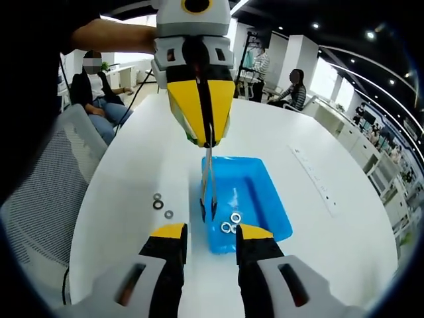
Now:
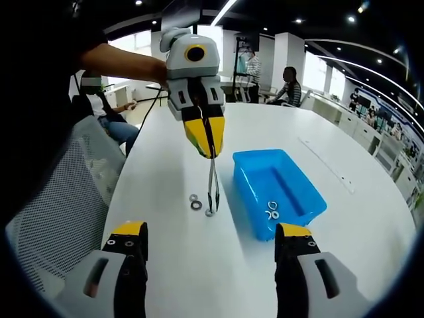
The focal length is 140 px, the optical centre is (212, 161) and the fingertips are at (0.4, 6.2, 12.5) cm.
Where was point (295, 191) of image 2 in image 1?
[264, 206]
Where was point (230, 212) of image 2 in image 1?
[189, 219]
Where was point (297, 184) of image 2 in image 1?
[268, 199]
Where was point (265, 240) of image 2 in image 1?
[219, 254]
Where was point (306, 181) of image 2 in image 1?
[276, 198]
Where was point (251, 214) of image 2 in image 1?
[209, 225]
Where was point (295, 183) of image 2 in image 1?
[266, 197]
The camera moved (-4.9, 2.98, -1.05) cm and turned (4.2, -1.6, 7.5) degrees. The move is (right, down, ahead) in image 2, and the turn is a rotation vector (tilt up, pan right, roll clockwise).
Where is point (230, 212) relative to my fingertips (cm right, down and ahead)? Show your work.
Same point in image 1: (189, 219)
Lens distortion: too large to triangulate
Estimated depth ≈ 22.3 cm
Right of the camera ≈ 2.9 cm
Down from the camera ≈ 8.6 cm
Offset = (right, down, depth) - fingertips = (2.9, 8.6, 22.3) - (0.4, 6.2, 12.5) = (2.5, 2.4, 9.8) cm
Would closing now pinch that exact spot? no
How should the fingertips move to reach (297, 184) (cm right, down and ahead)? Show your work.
Same point in image 1: (268, 199)
Lens distortion: noticeable, but triangulation still works here
Without the rotation = (268, 199) rotated by (-4.2, 1.6, -7.5) degrees = (279, 203)
Parallax in y = 203 - 184 = 19 px
Pixels from centre = 203 - 161 = 42 px
Depth = (focal length × move down - pixels from centre × move ahead) / parallax = (140 × 2.98 - 42 × (-1.05)) / 19 = (417.2 - (-44.1)) / 19 = 461.3 / 19 = 24.3 cm
Right of the camera ≈ 17.0 cm
Down from the camera ≈ 4.6 cm
Offset = (right, down, depth) - fingertips = (17.0, 4.6, 24.3) - (0.4, 6.2, 12.5) = (16.6, -1.6, 11.8) cm
Would closing now pinch that exact spot? no
